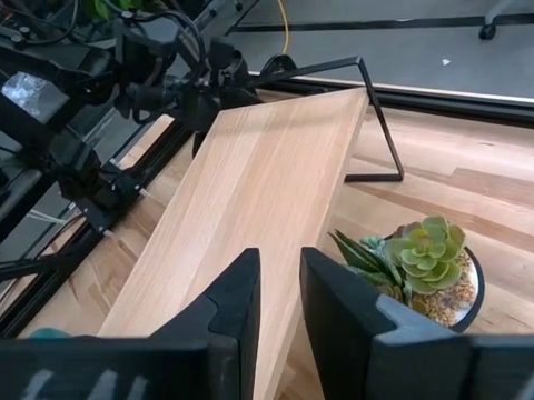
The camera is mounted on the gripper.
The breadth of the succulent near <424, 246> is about 60 mm.
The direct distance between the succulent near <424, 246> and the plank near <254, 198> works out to 156 mm.
